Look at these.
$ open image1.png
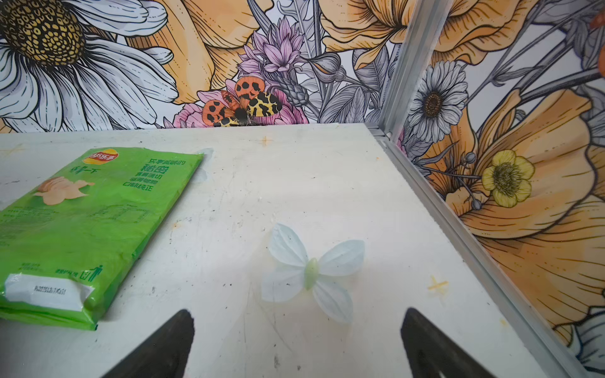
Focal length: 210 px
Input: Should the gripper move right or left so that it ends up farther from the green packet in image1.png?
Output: Right.
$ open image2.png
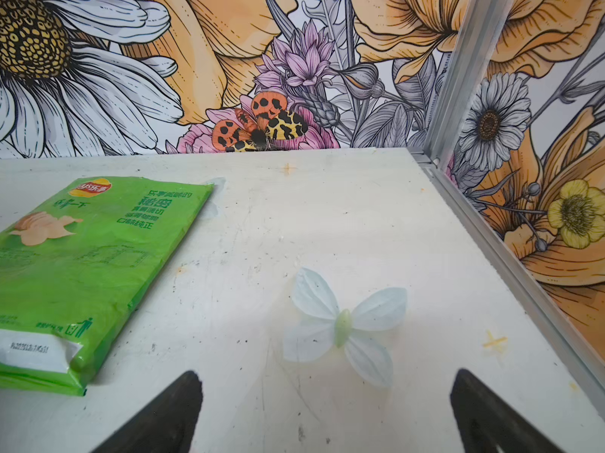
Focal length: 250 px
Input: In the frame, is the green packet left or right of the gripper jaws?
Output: Left.
